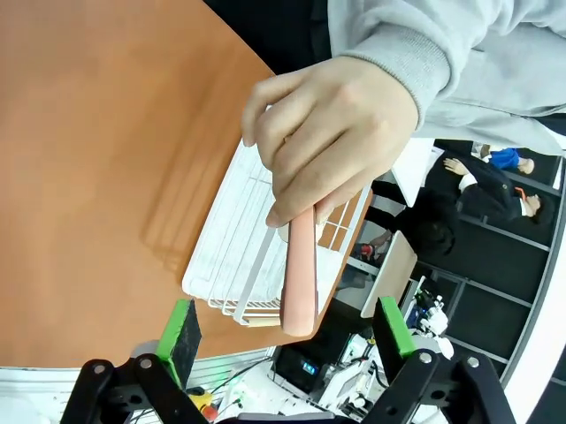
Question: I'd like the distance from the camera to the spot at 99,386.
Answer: It's 9.3cm away.

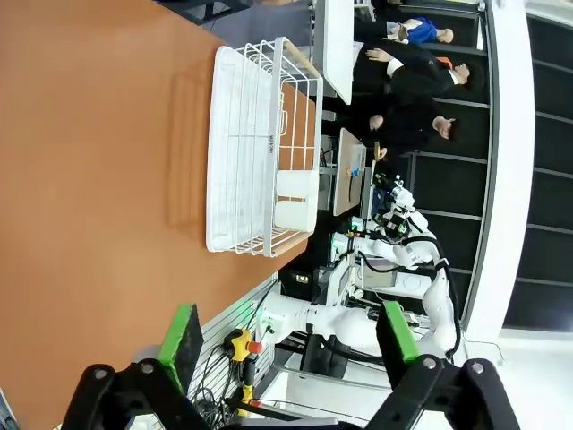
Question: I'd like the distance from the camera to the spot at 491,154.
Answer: It's 410.9cm away.

